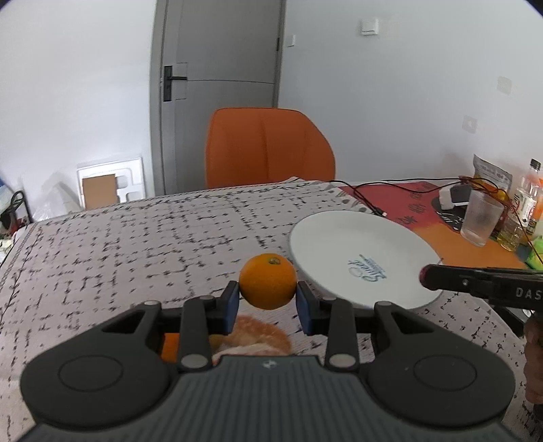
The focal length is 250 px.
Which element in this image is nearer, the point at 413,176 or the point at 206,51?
the point at 413,176

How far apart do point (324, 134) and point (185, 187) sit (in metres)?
0.98

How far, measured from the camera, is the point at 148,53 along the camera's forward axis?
1.13 meters

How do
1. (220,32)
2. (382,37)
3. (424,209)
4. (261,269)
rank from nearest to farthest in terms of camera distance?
(261,269)
(424,209)
(382,37)
(220,32)

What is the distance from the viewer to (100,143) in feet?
4.17

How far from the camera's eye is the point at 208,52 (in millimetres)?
1293

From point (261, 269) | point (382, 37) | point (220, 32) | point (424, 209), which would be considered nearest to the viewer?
point (261, 269)

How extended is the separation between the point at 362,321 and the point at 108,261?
31.3 cm

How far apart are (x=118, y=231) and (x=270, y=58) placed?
1.65 meters

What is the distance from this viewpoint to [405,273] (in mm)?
297

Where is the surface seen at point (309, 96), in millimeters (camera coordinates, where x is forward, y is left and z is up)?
(1338, -236, 773)

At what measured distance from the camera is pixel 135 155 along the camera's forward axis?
4.660 feet

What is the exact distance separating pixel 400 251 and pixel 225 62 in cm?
159.1

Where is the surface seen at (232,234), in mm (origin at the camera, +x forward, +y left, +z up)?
(355, 51, -11)

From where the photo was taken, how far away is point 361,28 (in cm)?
85.2

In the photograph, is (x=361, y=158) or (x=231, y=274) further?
(x=361, y=158)

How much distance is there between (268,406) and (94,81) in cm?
172.6

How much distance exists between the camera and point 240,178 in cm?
72.7

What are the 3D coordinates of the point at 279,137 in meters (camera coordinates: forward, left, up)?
(0.819, -0.035, 0.304)

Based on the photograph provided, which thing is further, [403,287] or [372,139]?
[372,139]

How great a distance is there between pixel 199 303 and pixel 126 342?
0.119 feet

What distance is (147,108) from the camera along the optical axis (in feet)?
4.32

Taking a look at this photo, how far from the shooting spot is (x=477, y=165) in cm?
53.3
